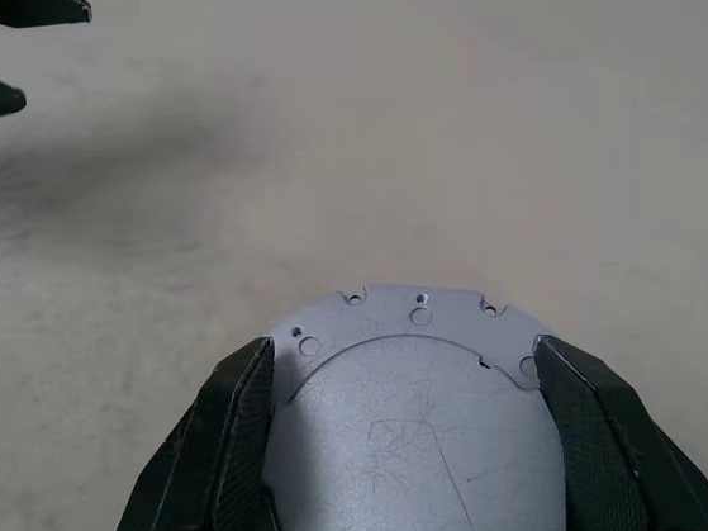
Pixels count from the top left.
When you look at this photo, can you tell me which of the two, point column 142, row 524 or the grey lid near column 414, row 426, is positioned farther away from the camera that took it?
the grey lid near column 414, row 426
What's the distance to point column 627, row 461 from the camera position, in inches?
2.7 inches
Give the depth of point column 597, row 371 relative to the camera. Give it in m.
0.085 meters
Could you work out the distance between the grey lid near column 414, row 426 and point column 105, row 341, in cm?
11.5 centimeters
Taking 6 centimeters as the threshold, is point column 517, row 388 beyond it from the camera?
yes
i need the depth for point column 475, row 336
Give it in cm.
10.4 centimeters
